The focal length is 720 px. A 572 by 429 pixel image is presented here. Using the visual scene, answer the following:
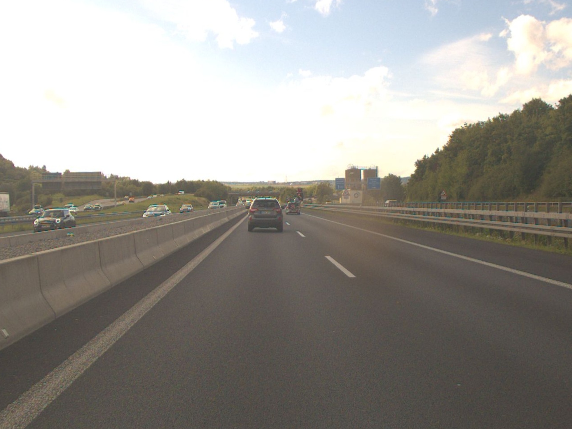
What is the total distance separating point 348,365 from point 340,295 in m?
5.17

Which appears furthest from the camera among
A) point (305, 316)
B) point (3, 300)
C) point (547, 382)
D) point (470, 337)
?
point (305, 316)

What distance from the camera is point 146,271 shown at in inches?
632

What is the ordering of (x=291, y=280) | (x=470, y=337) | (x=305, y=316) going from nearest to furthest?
(x=470, y=337), (x=305, y=316), (x=291, y=280)

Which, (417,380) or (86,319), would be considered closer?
(417,380)

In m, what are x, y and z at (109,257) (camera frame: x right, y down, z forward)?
(-3.26, 0.76, 13.36)

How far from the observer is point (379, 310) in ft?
34.4

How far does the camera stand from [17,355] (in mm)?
7367

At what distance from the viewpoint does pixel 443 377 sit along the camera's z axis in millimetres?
6396

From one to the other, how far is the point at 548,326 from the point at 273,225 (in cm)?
2747

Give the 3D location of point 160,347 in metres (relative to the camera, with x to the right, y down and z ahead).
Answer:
(-1.33, 1.34, 7.66)

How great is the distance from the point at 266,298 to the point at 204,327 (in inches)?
111

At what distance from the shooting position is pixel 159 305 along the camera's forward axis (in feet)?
35.6

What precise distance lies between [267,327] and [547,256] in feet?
45.2

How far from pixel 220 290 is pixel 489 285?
508 centimetres

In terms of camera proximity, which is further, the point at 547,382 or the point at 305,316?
the point at 305,316

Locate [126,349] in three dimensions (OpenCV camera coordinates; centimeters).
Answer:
(-169, 136, 766)

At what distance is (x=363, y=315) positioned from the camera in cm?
992

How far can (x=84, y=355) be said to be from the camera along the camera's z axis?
725 cm

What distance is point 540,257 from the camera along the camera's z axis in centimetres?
2039

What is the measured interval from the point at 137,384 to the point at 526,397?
3.20 metres

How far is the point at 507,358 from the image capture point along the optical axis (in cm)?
719

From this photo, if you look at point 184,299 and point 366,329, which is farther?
point 184,299
